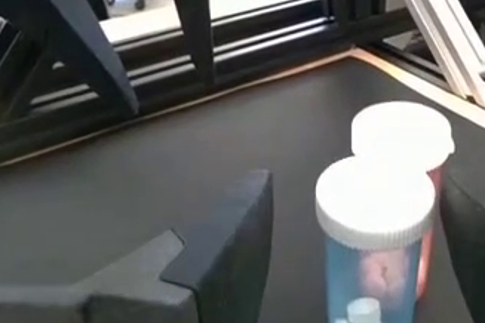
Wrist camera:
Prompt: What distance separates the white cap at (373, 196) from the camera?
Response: about 10.7 centimeters

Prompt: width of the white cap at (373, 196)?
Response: about 2.5 centimeters

